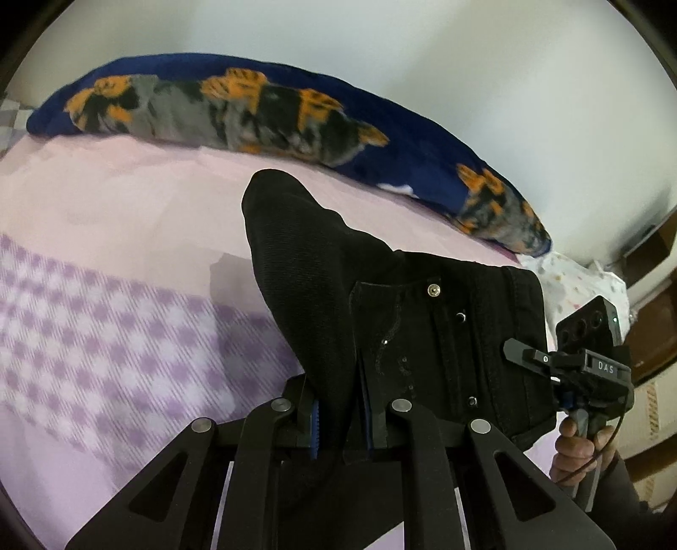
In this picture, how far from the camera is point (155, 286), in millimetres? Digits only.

149

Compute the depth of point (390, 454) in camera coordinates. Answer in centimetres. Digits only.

6.3

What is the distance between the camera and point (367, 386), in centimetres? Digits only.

9.0

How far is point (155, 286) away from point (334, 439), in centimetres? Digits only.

15.2

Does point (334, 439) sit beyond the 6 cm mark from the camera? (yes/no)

Yes.

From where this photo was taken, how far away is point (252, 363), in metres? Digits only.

0.158

